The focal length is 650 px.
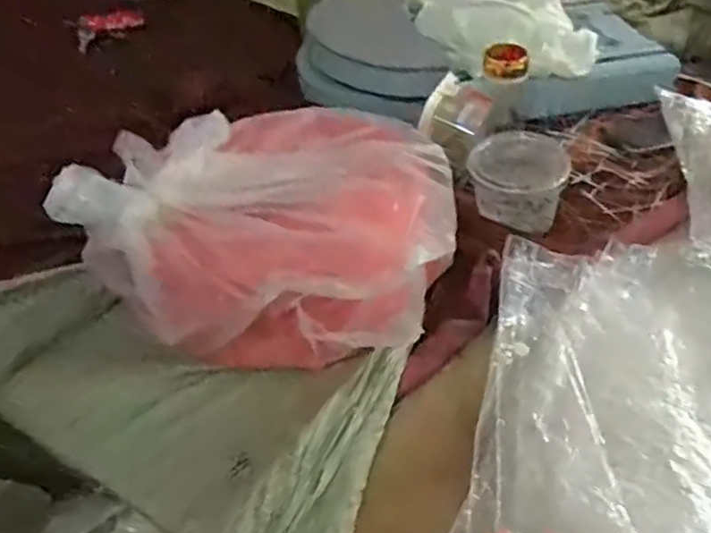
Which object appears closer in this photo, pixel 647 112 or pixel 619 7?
pixel 647 112

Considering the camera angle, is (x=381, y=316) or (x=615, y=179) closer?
(x=381, y=316)

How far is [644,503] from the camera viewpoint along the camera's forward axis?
0.454 meters

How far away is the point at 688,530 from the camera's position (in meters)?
0.432

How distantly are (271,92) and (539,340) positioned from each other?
1038 mm

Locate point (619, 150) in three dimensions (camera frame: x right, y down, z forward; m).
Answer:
(0.346, -0.153, 0.833)

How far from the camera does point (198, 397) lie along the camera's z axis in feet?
2.024

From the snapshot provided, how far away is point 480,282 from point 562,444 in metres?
0.181

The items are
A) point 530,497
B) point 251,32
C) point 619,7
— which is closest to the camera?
point 530,497

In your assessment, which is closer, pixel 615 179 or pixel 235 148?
pixel 235 148

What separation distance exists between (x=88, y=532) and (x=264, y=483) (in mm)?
399

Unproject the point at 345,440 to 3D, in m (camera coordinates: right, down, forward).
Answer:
(-0.007, 0.142, 0.524)

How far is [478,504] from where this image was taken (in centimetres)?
48.8

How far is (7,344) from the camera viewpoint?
701 mm

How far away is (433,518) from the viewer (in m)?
0.503

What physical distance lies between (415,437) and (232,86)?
3.335 feet

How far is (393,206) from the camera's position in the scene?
0.557 meters

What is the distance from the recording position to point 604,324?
1.901ft

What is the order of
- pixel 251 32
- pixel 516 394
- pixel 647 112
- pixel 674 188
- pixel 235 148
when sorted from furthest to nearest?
pixel 251 32, pixel 647 112, pixel 674 188, pixel 235 148, pixel 516 394

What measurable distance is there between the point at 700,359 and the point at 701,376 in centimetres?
1.7

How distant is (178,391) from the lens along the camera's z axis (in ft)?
2.037

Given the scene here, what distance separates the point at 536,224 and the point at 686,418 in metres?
0.297

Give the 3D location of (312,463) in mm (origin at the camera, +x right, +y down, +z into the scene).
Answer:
(-33, 154, 506)
